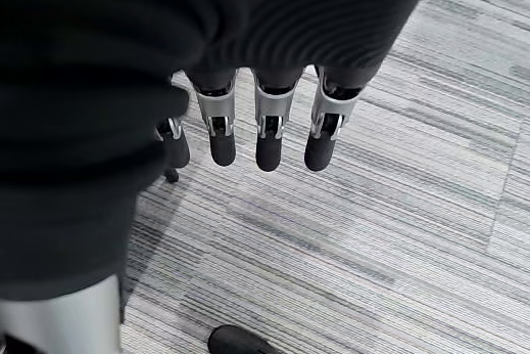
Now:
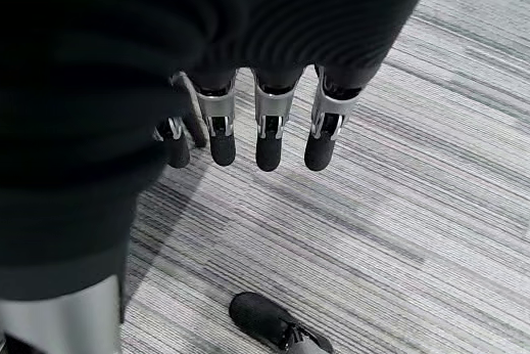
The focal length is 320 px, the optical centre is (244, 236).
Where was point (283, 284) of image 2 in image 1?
[261, 314]
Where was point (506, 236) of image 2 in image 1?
[468, 253]
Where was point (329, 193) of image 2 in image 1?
[300, 221]
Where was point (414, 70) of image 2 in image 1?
[373, 99]
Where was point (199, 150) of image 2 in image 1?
[172, 185]
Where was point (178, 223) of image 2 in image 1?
[152, 259]
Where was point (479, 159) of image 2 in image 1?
[438, 180]
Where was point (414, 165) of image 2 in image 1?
[378, 189]
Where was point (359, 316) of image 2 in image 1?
[337, 341]
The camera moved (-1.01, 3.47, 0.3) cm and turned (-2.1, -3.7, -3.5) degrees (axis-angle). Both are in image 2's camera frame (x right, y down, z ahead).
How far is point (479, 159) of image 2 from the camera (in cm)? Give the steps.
Same point in image 1: (438, 180)
Lens distortion: small
Corrected for the turn = (438, 180) rotated by (2.1, 3.7, 3.5) degrees = (473, 178)
Shift in y = 178 - 159 = 19 px
Pixels from centre = 178 - 236 = -58 px
Depth = (focal length × move down - pixels from centre × move ahead) / shift = (320 × 3.47 - (-58) × 0.3) / 19 = (1110.4 - (-17.4)) / 19 = 1127.8 / 19 = 59.4 cm
